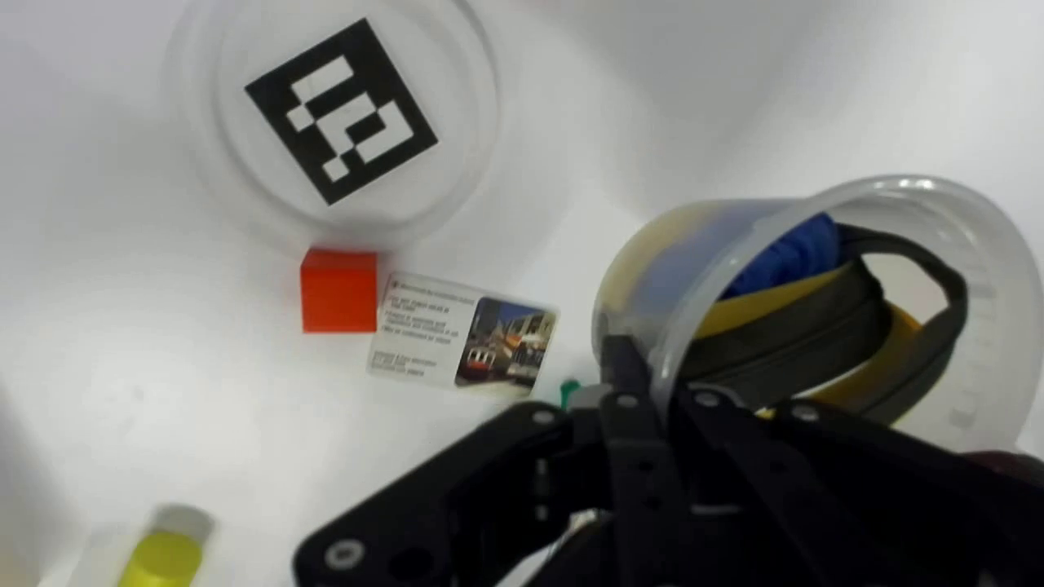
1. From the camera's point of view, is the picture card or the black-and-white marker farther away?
The picture card.
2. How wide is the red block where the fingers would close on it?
Around 30 mm.
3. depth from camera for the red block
Around 243 mm.
